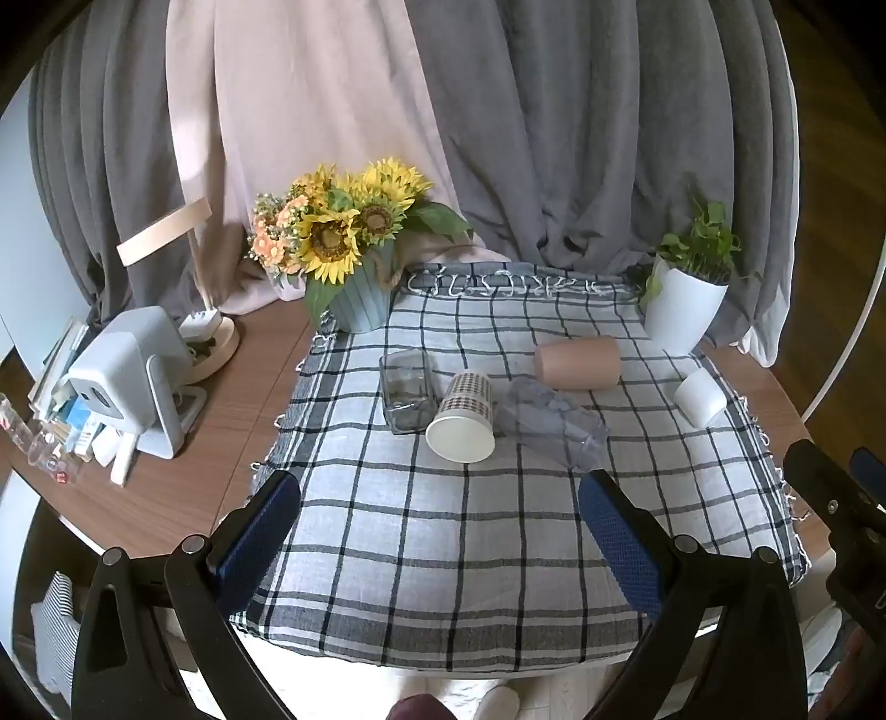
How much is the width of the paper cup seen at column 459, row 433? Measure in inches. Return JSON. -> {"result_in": 2.4}
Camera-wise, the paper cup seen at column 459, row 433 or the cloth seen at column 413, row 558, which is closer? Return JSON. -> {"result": "cloth"}
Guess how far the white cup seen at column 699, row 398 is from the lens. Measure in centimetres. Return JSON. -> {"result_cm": 35.9}
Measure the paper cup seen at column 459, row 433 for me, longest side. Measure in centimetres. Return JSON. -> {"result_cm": 9.9}
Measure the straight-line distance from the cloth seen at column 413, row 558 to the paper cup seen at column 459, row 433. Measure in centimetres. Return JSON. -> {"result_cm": 13.6}
